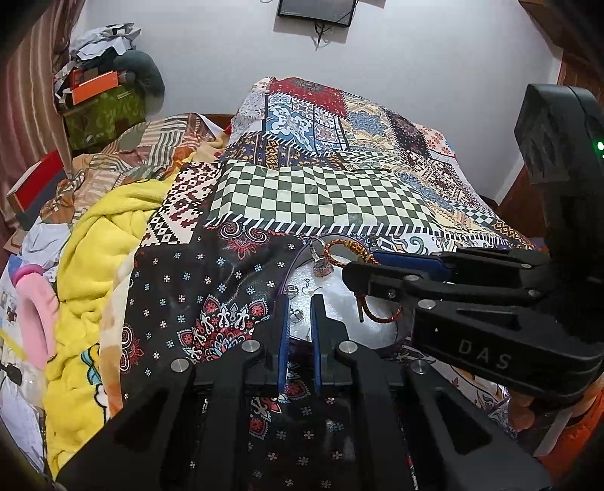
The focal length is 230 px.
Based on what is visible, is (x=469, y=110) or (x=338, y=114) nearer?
(x=338, y=114)

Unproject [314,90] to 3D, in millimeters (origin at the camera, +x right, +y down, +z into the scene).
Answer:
(36, -463, 591)

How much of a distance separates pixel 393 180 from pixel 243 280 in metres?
0.24

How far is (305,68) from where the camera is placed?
1079mm

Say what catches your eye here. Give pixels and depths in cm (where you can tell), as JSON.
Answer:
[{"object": "purple-rimmed tray", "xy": [345, 303], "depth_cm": 15.6}, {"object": "braided red-and-gold bracelet", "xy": [349, 251]}]

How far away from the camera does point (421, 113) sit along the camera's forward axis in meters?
1.25

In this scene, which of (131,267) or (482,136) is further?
(482,136)

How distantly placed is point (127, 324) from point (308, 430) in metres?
0.17

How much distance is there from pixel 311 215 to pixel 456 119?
5.695 feet

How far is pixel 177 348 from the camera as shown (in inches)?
5.79

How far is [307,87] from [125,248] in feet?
2.10

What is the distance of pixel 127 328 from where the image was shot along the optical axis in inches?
5.95

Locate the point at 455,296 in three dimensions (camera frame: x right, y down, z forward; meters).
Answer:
(0.059, 0.021, 0.075)

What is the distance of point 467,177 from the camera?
5.251ft

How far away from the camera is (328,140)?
525 millimetres

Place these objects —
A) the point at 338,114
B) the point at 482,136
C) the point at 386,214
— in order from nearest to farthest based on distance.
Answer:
the point at 386,214, the point at 338,114, the point at 482,136

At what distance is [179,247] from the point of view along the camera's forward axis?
183 mm

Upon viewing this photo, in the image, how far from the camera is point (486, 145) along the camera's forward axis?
1348 mm
